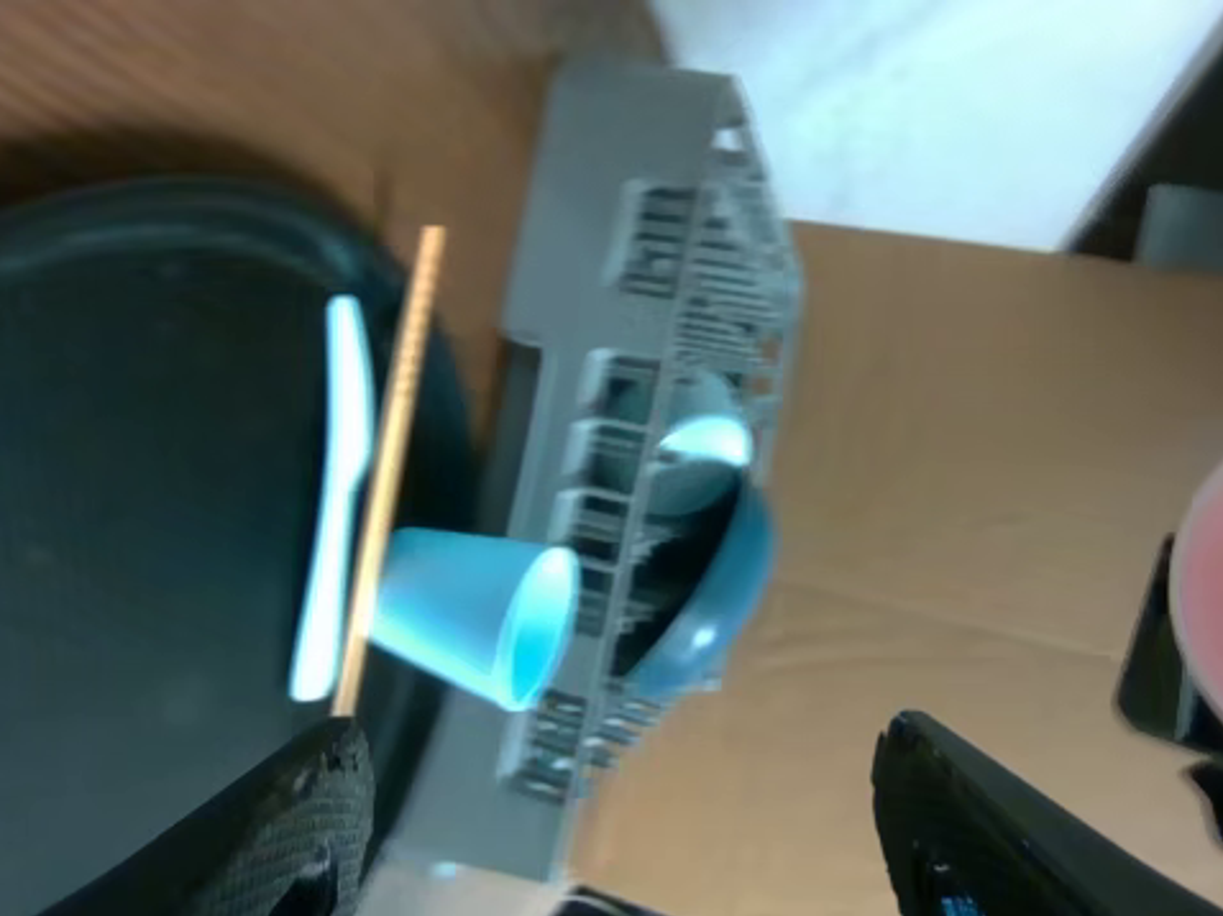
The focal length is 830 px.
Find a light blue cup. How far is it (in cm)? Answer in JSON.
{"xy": [479, 592], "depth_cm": 36.0}
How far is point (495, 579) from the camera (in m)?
0.36
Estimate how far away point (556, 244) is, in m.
0.47
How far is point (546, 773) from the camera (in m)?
0.46
